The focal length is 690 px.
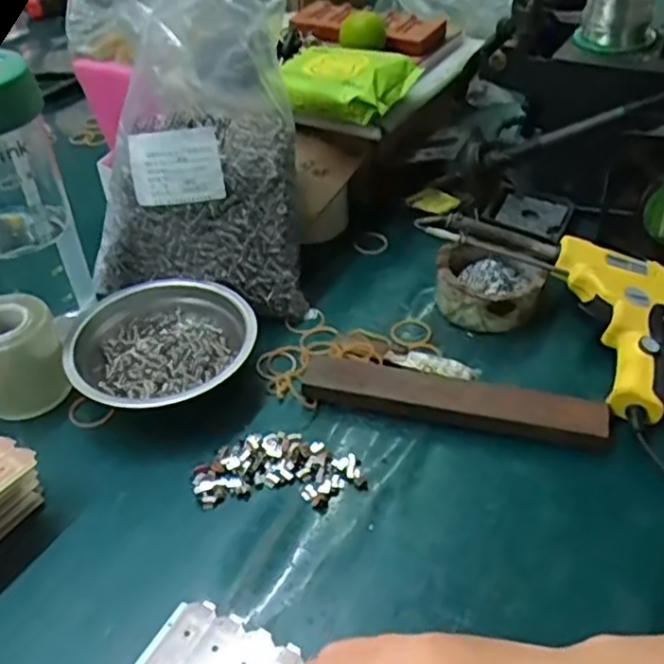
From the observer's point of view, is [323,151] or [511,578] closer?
[511,578]

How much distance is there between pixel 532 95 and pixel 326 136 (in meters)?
0.200

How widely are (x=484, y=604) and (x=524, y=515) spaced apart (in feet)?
0.197

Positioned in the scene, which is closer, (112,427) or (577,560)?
(577,560)

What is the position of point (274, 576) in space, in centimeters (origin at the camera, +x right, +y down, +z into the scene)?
(-3.1, 13.4, 37.6)

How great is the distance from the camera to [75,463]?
442 mm

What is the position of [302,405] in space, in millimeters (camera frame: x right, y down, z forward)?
(-20, 50, 467)

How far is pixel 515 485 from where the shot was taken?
16.15 inches

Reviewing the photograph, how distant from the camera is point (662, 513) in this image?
0.388 meters

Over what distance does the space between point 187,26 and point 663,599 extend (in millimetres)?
480

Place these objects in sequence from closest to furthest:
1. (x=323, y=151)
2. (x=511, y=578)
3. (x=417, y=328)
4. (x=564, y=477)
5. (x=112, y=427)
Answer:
(x=511, y=578) → (x=564, y=477) → (x=112, y=427) → (x=417, y=328) → (x=323, y=151)

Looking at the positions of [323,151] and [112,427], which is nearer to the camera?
[112,427]

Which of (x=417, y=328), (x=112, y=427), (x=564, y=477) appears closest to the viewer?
(x=564, y=477)

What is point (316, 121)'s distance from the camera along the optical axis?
0.614 meters

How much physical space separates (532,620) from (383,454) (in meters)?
0.133

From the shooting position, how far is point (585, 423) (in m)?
0.427

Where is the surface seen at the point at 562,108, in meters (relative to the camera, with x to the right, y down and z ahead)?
(0.216, -0.210, 0.646)

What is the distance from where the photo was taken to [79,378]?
45.4 centimetres

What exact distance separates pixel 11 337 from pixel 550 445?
0.356m

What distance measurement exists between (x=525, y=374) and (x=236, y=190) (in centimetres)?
25.0

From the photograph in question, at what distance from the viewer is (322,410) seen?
1.540 ft

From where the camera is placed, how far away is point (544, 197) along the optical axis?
659 millimetres

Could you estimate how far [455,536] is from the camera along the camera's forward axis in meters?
0.385
